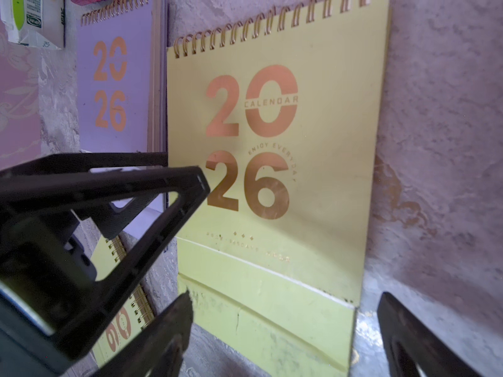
what's the in-plane offset to the lilac calendar at column 113, row 85 from the tool tip's line
A rough figure will do.
0.17 m to the left, 0.08 m up

Is the lilac calendar at column 113, row 85 still farther away than 0.1 m along the line the tool tip is pointing? Answer yes or no.
Yes

